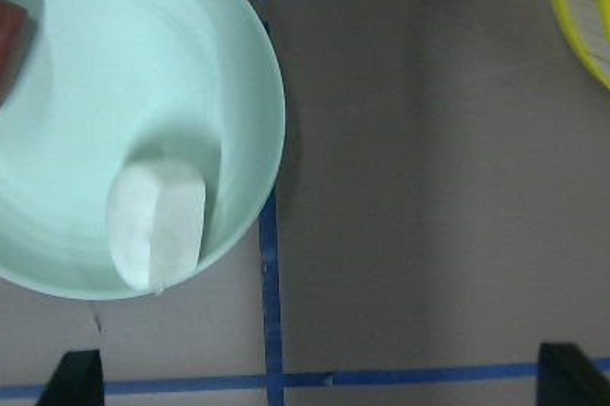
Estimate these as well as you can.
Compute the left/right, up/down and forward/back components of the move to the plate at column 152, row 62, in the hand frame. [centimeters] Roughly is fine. It's 7 centimetres left, 6 centimetres up and 22 centimetres forward.
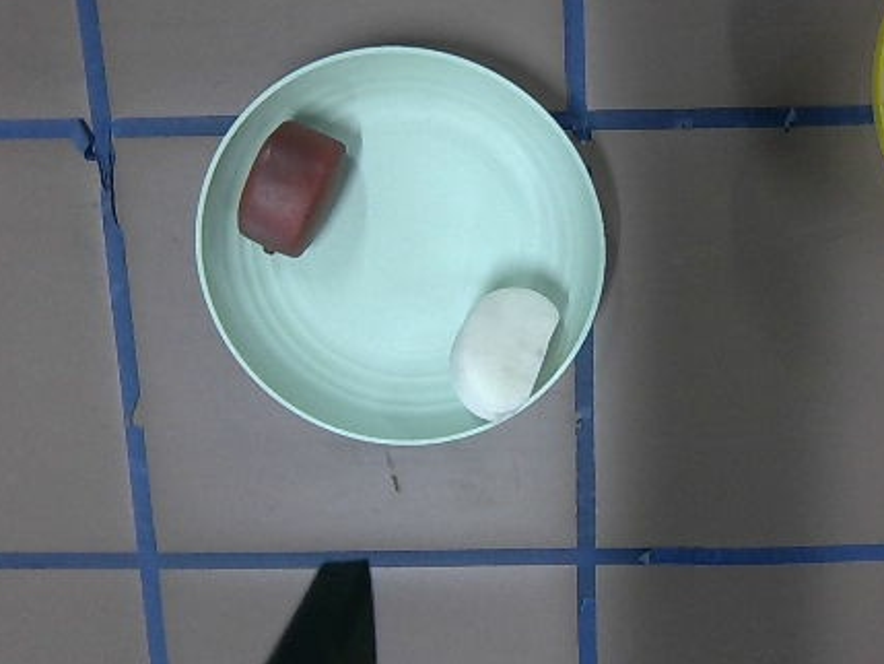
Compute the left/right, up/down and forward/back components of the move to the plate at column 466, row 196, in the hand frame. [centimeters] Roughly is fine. It's 8 centimetres left, 4 centimetres up and 34 centimetres forward.
